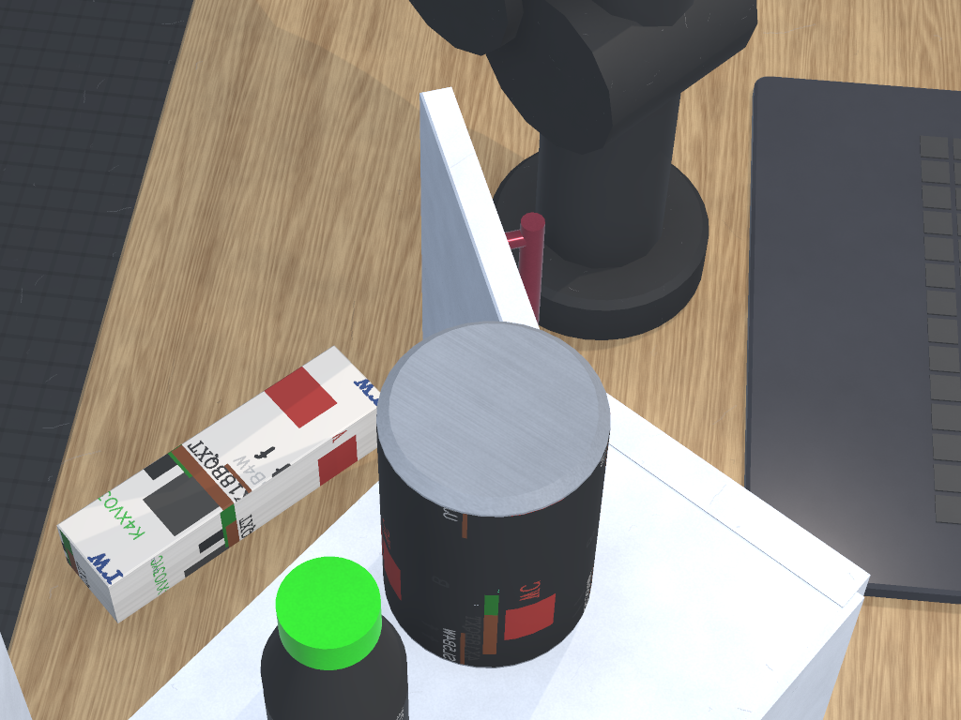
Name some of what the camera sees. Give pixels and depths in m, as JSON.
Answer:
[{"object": "can", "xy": [490, 490], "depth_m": 0.634}]

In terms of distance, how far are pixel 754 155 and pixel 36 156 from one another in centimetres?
105.9

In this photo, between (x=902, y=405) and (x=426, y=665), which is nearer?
(x=426, y=665)

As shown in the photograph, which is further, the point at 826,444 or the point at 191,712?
the point at 826,444

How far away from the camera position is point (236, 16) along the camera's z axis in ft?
4.182

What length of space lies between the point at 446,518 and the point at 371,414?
1.395 ft

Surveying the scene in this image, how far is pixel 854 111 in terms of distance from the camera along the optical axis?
1221mm

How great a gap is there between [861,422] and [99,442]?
0.402m

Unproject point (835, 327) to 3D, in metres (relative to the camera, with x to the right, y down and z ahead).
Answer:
(0.193, -0.018, 1.129)

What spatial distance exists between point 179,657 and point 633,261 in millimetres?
322

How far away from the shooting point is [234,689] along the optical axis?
715 millimetres

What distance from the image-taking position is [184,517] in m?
1.022

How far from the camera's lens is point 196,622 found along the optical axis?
40.62 inches

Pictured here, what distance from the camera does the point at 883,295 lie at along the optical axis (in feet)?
3.746

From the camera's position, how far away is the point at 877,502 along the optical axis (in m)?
1.064

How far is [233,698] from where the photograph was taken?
0.713m

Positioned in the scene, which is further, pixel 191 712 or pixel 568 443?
pixel 191 712

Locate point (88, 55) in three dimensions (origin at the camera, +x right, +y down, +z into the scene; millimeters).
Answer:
(-406, -315, 2150)
